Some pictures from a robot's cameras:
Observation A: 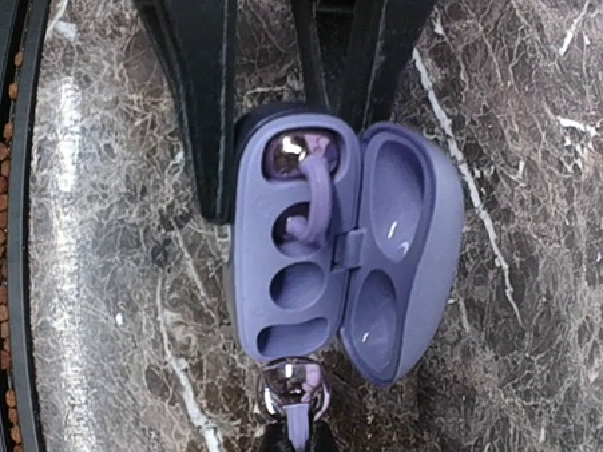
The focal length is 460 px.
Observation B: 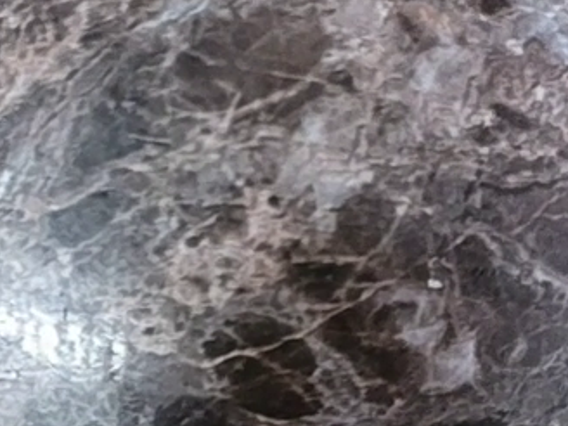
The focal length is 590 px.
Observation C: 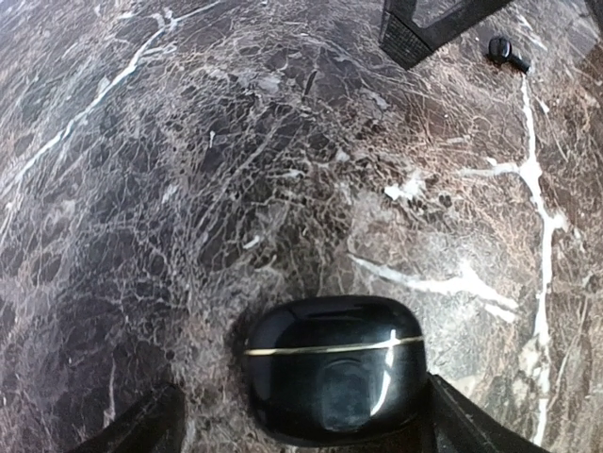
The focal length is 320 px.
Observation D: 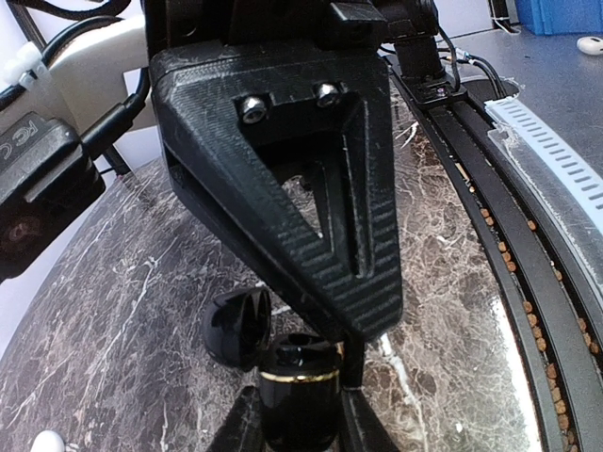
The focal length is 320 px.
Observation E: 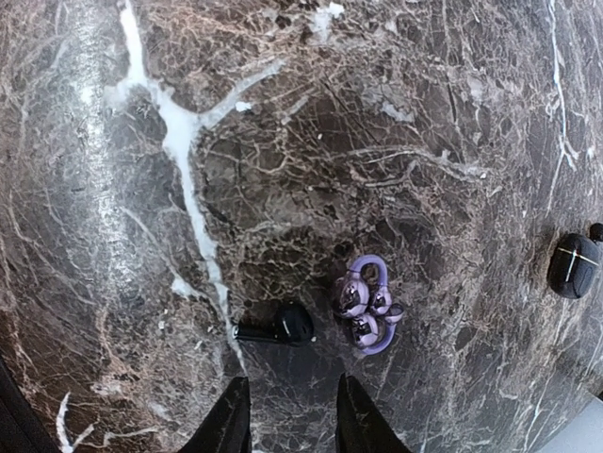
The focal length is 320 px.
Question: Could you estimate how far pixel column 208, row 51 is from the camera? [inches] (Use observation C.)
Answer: Maybe 6.0 in.

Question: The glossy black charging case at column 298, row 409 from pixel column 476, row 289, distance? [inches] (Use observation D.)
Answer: Straight line: 6.2 in.

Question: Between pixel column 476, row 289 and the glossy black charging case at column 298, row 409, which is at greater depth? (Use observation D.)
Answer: I think pixel column 476, row 289.

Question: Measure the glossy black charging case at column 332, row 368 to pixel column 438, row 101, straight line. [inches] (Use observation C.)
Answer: I get 5.1 in.

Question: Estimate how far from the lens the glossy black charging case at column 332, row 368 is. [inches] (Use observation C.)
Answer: Its depth is about 3.1 in.

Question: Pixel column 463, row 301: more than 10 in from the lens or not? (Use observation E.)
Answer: No

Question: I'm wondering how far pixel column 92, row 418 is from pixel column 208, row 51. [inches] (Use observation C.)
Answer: I get 7.1 in.

